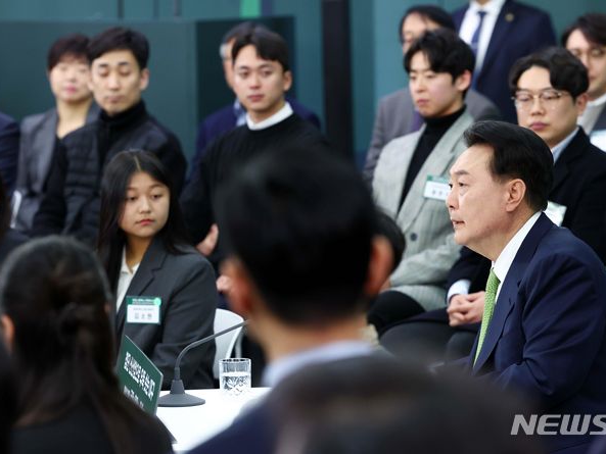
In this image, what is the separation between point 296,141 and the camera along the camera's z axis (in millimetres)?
9930

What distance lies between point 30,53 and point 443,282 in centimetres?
472

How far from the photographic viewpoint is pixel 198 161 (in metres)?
10.9

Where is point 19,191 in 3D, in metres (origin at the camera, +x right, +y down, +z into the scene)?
(-1.40, -0.18, 11.66)

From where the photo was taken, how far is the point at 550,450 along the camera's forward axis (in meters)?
5.49

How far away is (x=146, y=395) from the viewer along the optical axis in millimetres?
5675

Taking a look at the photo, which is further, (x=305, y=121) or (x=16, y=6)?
(x=16, y=6)

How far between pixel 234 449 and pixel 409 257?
7026 mm

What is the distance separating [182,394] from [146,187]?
192 centimetres

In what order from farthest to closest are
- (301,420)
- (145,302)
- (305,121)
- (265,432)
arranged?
1. (305,121)
2. (145,302)
3. (265,432)
4. (301,420)

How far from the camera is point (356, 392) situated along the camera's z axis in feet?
6.01

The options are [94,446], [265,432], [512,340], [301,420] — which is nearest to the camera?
[301,420]

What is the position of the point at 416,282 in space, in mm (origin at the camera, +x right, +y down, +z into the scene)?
(458, 223, 9509)

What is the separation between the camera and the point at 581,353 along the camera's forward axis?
5.51 meters

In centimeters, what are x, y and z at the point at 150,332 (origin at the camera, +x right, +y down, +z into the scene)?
(-51, 36, 795)

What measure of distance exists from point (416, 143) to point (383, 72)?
132 inches

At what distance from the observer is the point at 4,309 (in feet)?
11.4

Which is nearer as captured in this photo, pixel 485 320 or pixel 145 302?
pixel 485 320

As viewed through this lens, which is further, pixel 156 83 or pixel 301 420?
pixel 156 83

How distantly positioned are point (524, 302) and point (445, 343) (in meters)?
3.01

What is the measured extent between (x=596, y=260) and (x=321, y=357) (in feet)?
10.4

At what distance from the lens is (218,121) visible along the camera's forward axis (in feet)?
39.4

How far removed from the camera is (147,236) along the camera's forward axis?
27.3ft
